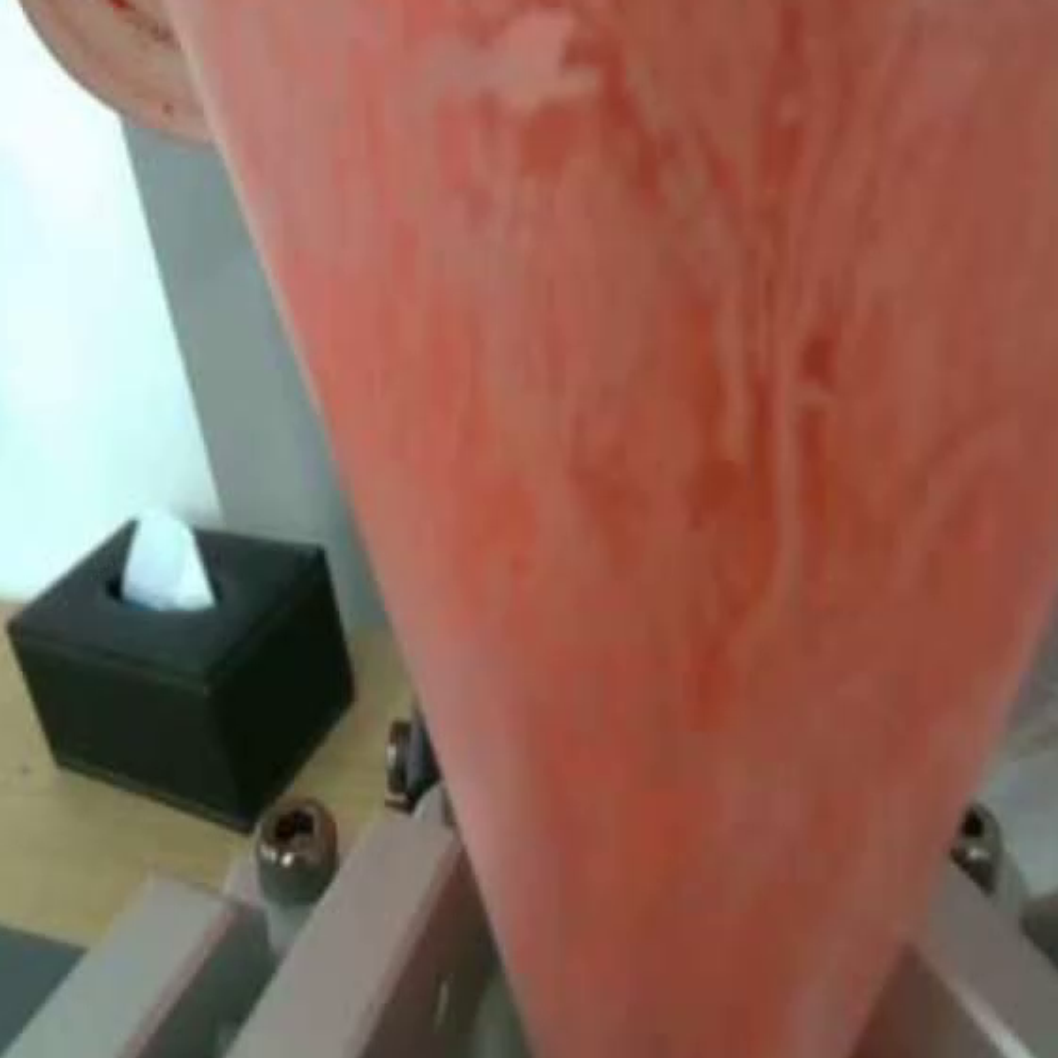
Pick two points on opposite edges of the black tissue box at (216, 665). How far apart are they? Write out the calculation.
Actual span ≈ 22.5 cm
Endpoints: (34, 601), (341, 710)
Span in pixels = √((341 - 34)² + (710 - 601)²) = 326 px
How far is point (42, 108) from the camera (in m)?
0.666
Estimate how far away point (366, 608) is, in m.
0.901
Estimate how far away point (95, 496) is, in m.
0.801
